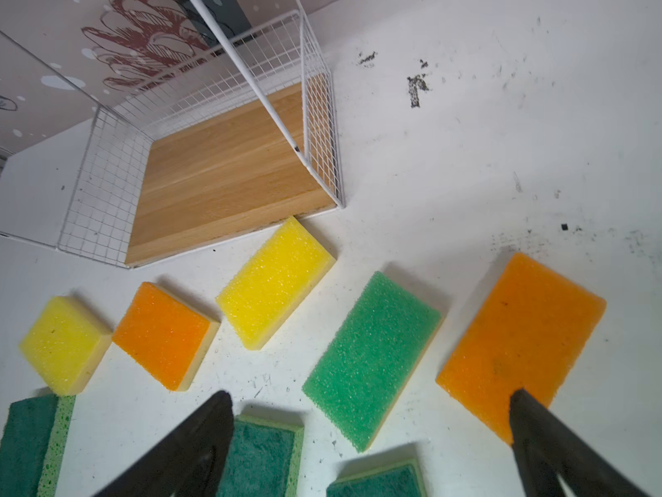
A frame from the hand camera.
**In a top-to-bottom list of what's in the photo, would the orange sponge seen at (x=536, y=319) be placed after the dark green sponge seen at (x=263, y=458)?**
no

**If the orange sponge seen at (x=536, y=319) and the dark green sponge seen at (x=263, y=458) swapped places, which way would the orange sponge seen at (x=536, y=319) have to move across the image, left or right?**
left

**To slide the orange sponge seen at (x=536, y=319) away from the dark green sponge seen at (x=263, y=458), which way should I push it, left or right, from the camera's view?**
right

